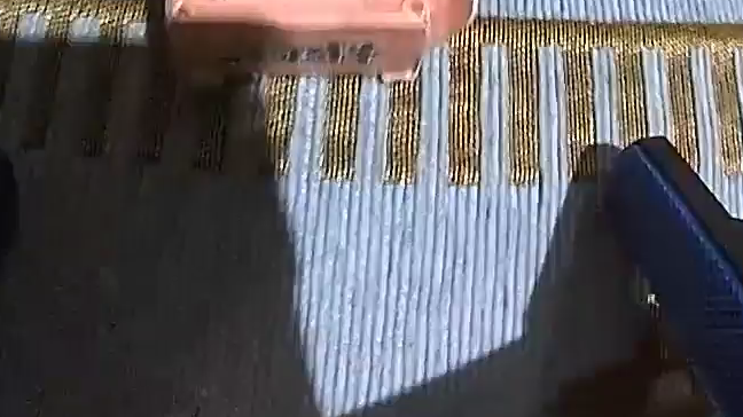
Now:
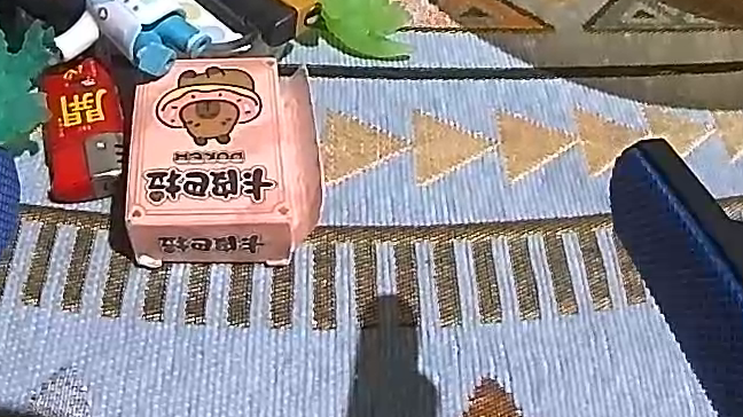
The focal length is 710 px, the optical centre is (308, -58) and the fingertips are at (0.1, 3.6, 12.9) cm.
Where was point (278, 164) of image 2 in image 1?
out of view
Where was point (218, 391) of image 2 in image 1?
[305, 283]
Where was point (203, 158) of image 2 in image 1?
out of view
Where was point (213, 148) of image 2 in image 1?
out of view
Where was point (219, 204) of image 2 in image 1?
out of view
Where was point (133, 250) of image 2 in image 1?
[181, 62]
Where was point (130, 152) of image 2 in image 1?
out of view
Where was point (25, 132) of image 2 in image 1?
out of view
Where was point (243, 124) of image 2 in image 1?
out of view
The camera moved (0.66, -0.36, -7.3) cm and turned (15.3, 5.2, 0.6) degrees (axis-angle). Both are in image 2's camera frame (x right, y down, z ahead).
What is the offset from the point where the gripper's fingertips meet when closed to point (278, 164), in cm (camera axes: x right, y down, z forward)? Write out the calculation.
Same point in image 1: out of view, so can't triangulate
Depth by eye ≈ 17.0 cm
Right of the camera ≈ -0.8 cm
Down from the camera ≈ 5.5 cm
From the fingertips = (right, down, depth) - fingertips = (-0.8, 5.5, 17.0) - (0.1, 3.6, 12.9) = (-0.9, 1.9, 4.1) cm
Between the fingers? no
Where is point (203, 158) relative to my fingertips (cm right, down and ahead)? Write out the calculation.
Same point in image 1: out of view, so can't triangulate
Depth by eye ≈ 17.1 cm
Right of the camera ≈ -2.6 cm
Down from the camera ≈ 5.4 cm
From the fingertips = (right, down, depth) - fingertips = (-2.6, 5.4, 17.1) - (0.1, 3.6, 12.9) = (-2.7, 1.8, 4.2) cm
Between the fingers? no
